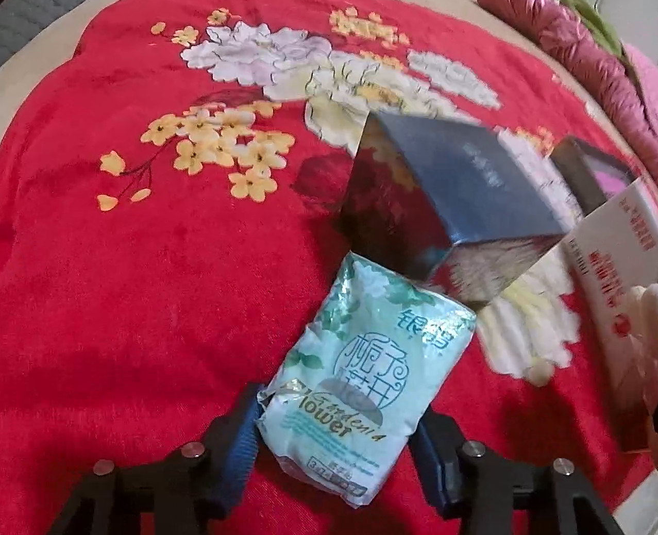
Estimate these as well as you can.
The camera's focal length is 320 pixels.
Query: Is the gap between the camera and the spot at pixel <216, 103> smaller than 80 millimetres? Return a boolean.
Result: False
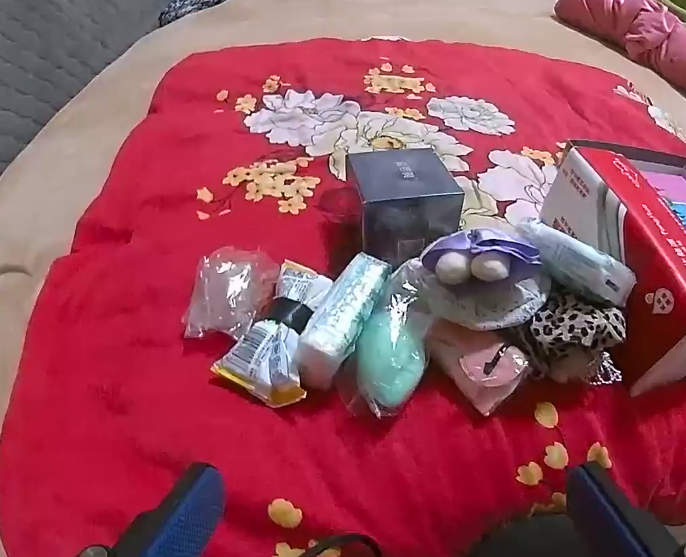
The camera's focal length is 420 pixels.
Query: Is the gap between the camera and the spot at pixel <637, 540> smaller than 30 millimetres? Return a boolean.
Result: False
